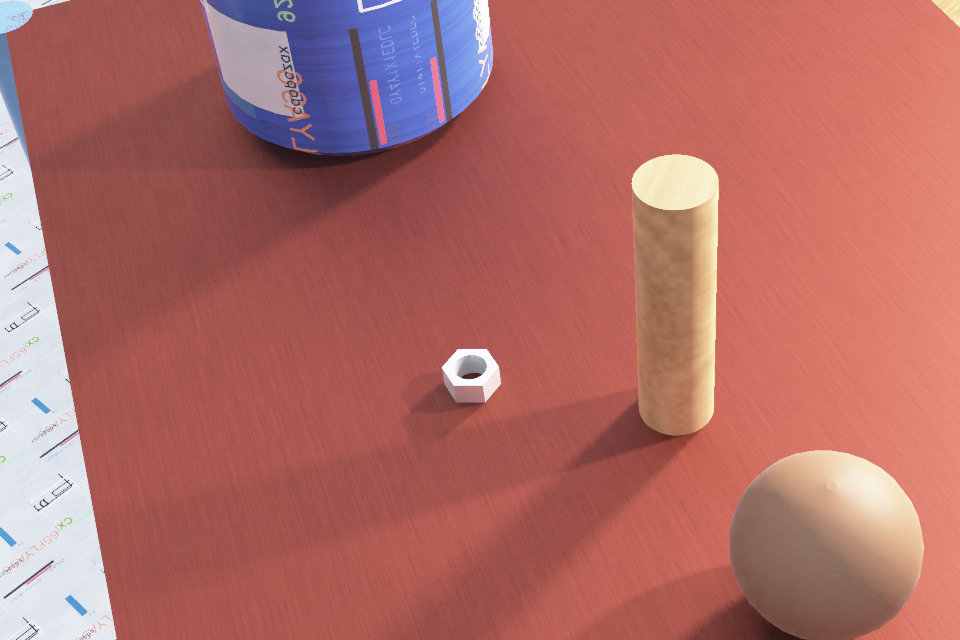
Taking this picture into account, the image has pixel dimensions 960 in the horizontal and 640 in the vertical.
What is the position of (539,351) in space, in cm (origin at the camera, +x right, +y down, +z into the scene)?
(1.6, 0.8, 39.6)

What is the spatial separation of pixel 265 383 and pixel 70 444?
2.020m

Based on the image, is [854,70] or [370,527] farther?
[854,70]

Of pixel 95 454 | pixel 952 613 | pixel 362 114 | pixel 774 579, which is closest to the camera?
pixel 774 579

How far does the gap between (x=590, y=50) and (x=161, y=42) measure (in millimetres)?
149

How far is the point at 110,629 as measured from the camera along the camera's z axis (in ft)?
6.801

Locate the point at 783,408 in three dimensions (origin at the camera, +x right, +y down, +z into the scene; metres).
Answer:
(0.076, 0.022, 0.374)

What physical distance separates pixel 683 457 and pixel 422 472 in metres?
0.064

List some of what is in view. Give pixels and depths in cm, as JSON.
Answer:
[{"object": "cylinder", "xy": [675, 291], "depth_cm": 33.7}]

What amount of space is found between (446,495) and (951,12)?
106.4 cm

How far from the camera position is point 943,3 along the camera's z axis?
4.283 ft

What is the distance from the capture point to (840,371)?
381 millimetres

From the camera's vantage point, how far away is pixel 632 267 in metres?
0.416

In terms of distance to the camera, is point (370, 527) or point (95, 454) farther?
point (95, 454)

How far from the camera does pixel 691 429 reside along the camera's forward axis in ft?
1.216

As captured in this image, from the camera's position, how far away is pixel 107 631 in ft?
6.794

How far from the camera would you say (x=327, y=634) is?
1.115 feet

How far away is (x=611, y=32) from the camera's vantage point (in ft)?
1.629
